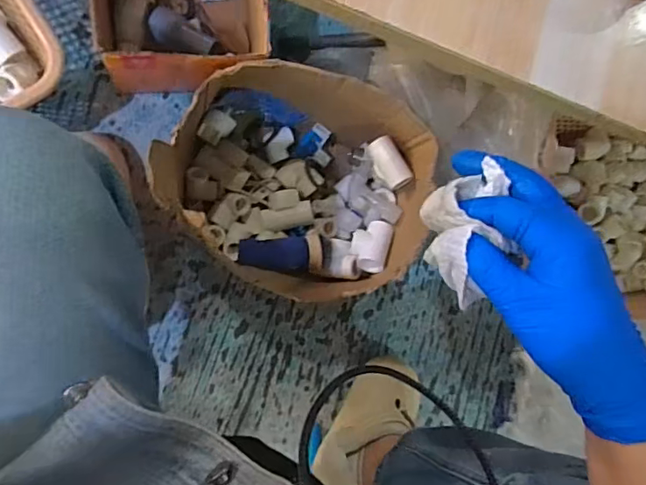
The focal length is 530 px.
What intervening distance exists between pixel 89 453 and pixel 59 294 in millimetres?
86

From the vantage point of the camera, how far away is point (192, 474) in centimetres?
30.3

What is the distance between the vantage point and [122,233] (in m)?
0.332

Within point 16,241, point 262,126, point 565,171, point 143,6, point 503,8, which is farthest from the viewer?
point 565,171

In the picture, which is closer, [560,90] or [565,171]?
[560,90]

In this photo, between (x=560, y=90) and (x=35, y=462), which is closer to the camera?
(x=35, y=462)

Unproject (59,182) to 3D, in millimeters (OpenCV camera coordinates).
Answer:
(-144, -33, 291)

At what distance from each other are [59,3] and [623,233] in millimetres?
914

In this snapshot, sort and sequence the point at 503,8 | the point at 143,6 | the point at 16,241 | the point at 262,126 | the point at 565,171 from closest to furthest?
the point at 16,241 < the point at 503,8 < the point at 143,6 < the point at 262,126 < the point at 565,171

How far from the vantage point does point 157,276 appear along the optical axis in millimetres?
724

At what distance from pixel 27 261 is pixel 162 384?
19.43 inches

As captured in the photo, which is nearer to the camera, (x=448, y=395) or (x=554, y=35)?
(x=554, y=35)

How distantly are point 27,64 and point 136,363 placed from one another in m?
0.466

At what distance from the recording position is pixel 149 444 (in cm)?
29.7

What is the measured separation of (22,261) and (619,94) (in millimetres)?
376

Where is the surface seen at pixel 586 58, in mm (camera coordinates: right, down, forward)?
(173, -121, 349)

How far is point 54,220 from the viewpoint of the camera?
0.938ft

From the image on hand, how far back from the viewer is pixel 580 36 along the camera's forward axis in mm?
349

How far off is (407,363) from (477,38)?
1.876 ft

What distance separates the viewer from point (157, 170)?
575 mm

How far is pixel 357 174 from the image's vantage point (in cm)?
74.5

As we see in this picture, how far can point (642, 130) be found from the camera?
1.168 feet

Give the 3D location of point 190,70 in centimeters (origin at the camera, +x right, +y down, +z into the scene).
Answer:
(-15.2, -19.7, 60.9)
